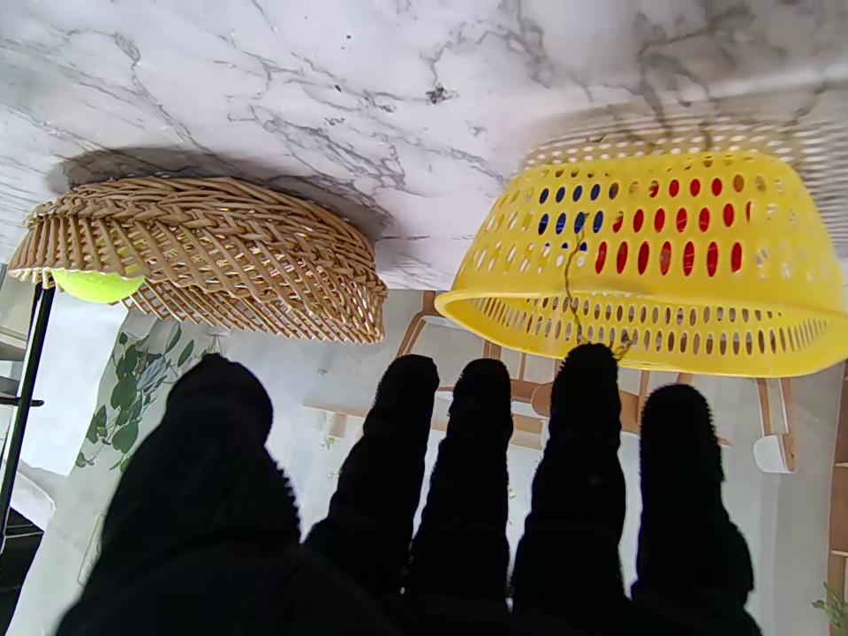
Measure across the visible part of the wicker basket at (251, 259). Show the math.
Physical span ~ 23.4 cm
Edges: (27, 223), (375, 274)
Apparent span = sqrt((375 - 27)**2 + (274 - 223)**2) = 352 px
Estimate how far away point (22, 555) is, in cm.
106.8
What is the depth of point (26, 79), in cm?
21.7
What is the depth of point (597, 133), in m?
0.19
